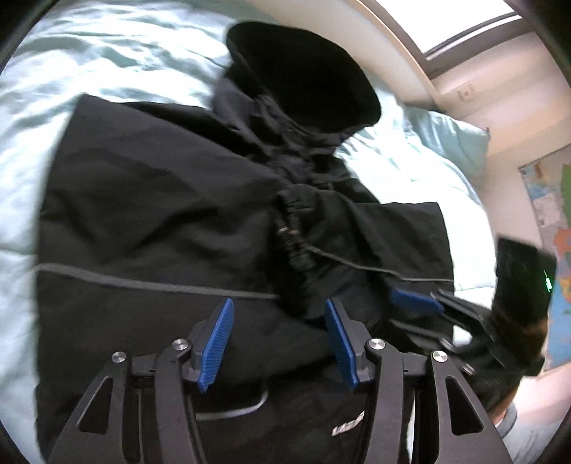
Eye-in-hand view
greater camera distance (the pillow located at (x=450, y=139), the large black hooded jacket located at (x=153, y=221)): The pillow.
the spot at pixel (x=311, y=326) depth value: 186mm.
direct distance the spot at pixel (x=226, y=109)–the large black hooded jacket located at (x=153, y=221): 138mm.
distance from camera to the spot at pixel (x=124, y=181): 132mm.
estimated depth of the spot at pixel (x=216, y=74): 218mm.
